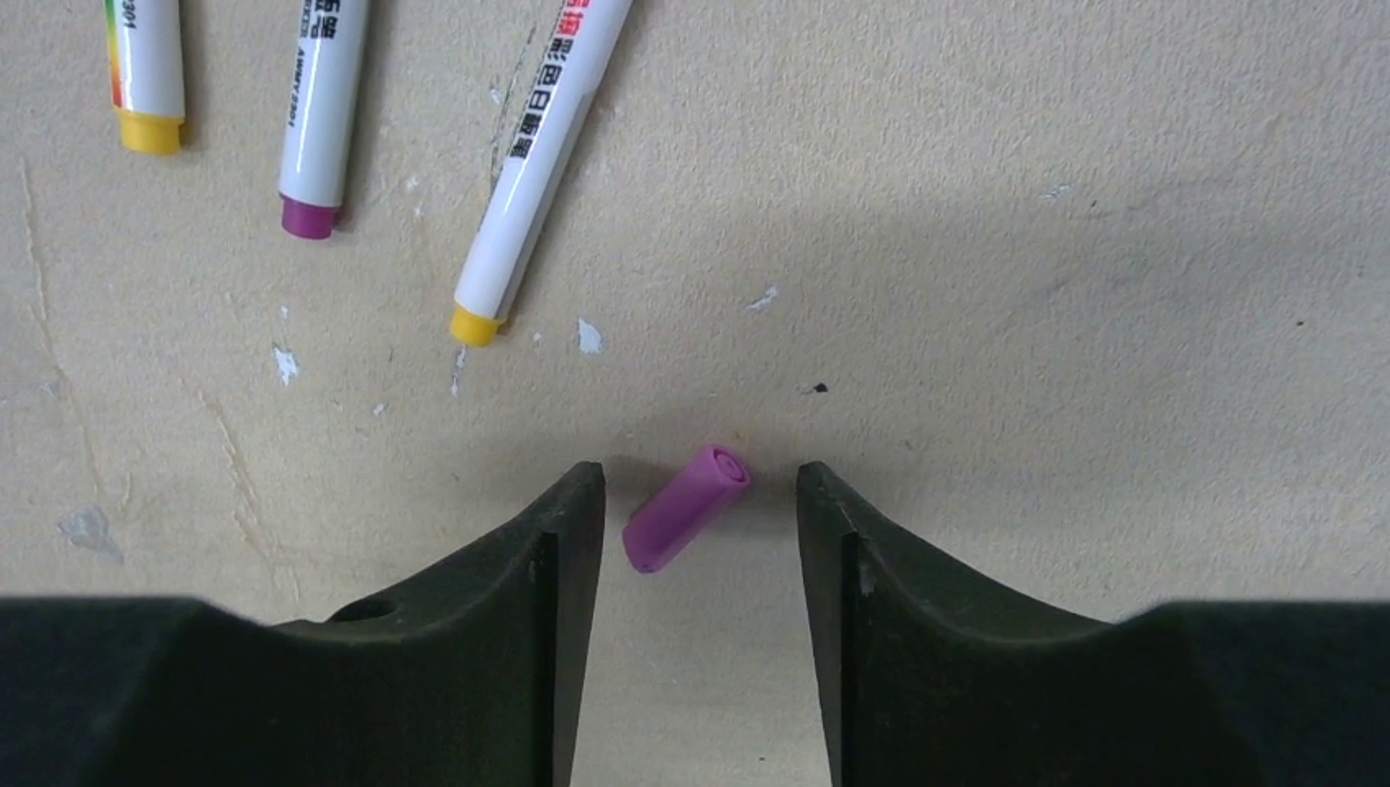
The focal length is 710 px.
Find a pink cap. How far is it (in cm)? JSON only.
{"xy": [707, 484], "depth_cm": 14.8}
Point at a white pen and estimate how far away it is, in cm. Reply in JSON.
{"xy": [504, 225], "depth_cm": 12.8}
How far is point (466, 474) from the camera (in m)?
0.162
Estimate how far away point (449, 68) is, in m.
0.129
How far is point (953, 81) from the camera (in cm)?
11.9
